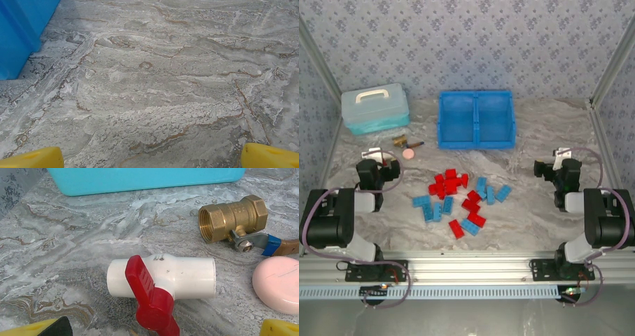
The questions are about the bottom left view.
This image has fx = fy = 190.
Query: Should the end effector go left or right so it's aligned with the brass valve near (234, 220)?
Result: Right.
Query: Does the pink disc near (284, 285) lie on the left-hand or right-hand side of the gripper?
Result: Right.
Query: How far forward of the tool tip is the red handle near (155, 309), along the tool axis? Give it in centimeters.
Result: ~2.0 centimeters.
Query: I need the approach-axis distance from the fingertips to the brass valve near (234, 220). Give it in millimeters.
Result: ~105 millimeters.
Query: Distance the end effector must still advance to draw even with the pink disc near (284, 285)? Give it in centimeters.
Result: ~5.6 centimeters.
